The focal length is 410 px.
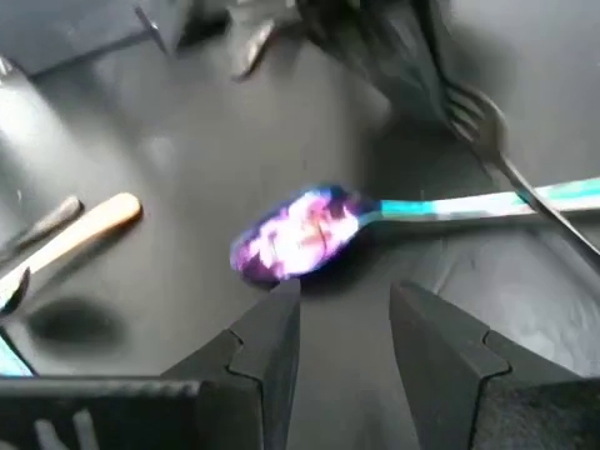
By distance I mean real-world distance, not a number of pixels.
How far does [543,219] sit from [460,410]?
0.116 metres

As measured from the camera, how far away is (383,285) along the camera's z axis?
16.0cm

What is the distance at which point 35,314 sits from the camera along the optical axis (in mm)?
218

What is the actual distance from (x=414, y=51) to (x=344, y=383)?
0.133 metres

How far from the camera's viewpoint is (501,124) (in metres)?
0.188

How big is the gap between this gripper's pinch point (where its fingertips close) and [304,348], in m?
0.056

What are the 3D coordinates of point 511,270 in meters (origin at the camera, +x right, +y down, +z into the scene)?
(0.077, 0.017, 0.147)

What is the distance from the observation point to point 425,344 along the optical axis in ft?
0.261

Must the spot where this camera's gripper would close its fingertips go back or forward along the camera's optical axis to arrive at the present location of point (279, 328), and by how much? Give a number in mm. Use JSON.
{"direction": "back", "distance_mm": 33}

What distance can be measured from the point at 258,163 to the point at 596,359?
0.573ft

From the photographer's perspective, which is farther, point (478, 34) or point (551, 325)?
point (478, 34)

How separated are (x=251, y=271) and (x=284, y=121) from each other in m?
0.107

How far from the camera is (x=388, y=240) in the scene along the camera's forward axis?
17.2cm

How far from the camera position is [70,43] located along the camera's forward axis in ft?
1.246

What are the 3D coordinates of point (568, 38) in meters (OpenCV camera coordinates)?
(0.139, -0.097, 0.207)

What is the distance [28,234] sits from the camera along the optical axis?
0.836 feet

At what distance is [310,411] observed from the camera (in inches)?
5.57

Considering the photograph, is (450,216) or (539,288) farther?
(450,216)

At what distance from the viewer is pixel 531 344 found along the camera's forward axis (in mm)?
131

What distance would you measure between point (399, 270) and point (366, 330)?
0.028 metres

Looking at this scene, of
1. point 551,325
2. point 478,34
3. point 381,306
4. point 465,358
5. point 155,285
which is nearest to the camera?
point 465,358

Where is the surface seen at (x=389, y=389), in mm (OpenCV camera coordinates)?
(30, 56, 137)

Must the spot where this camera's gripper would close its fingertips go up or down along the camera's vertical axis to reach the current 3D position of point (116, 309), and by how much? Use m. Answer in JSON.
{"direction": "down", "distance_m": 0.023}

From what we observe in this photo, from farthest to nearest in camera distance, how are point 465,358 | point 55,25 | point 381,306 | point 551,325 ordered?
point 55,25 > point 381,306 > point 551,325 > point 465,358

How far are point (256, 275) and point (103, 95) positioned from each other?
0.261m

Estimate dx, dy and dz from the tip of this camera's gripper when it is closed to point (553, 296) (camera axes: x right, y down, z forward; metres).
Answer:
(0.075, 0.005, 0.028)

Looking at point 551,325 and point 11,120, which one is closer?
point 551,325
